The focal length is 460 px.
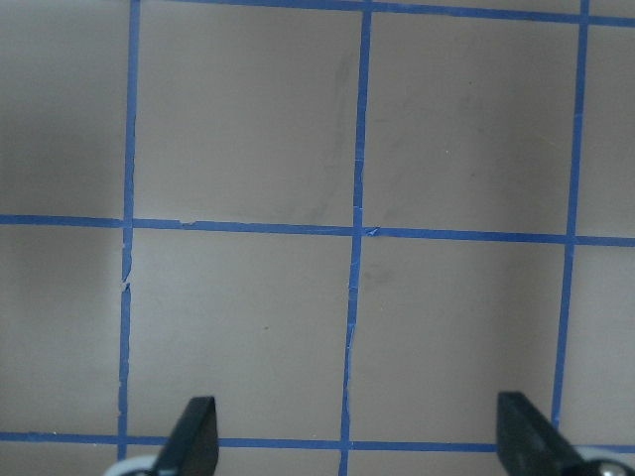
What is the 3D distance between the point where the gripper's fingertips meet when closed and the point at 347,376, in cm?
35.7

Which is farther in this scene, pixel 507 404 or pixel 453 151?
pixel 453 151

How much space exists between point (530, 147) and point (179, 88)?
0.38 m

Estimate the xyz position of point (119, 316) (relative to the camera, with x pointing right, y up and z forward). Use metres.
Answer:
(-0.213, -0.083, 0.493)

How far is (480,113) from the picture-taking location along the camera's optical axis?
19.41 inches

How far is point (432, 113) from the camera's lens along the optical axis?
49.1 centimetres

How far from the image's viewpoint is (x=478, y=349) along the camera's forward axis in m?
0.51

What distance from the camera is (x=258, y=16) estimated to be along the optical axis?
1.572ft

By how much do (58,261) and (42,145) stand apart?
12.3 centimetres

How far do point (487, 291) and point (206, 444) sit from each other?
1.414 ft

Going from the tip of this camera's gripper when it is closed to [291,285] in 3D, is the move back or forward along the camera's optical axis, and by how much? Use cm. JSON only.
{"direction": "forward", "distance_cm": 33.7}

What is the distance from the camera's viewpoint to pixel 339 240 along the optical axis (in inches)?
19.52

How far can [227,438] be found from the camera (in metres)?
0.51

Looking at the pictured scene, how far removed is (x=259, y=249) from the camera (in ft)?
1.62

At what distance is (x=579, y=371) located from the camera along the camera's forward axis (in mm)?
514

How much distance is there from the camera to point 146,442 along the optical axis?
502 millimetres

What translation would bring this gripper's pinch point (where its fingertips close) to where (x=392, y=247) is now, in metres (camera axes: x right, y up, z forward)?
(0.067, 0.049, 0.338)

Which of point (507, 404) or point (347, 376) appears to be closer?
point (507, 404)

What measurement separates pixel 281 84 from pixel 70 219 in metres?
0.26

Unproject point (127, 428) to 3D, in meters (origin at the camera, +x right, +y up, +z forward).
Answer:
(-0.208, -0.206, 0.500)

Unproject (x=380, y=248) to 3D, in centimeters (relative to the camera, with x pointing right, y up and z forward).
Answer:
(6.7, -1.0, 49.8)

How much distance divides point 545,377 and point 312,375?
0.26 m

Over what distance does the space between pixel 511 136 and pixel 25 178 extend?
517mm

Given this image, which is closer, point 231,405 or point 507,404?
point 507,404

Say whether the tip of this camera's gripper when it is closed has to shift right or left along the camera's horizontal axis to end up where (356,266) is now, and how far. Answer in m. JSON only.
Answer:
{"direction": "right", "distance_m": 0.029}
